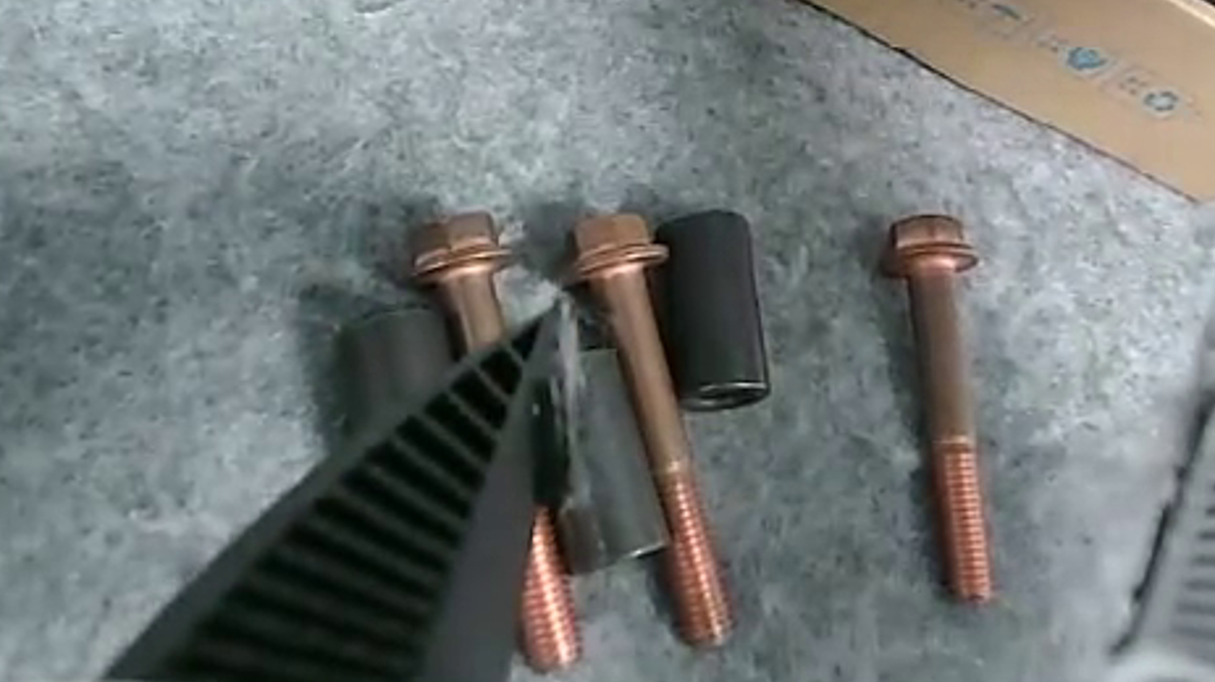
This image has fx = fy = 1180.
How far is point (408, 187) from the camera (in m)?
0.209
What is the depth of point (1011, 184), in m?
0.269
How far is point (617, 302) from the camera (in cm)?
20.4
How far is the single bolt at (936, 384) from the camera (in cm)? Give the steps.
True span ≈ 7.1 cm
Opposite edges: (927, 215), (949, 592)
Span in pixels = √((949 − 927)² + (592 − 215)²) = 378 px
Distance from the camera = focal length × true span ÷ span in pixels = 1180 × 7.1 ÷ 378 = 22.2 cm
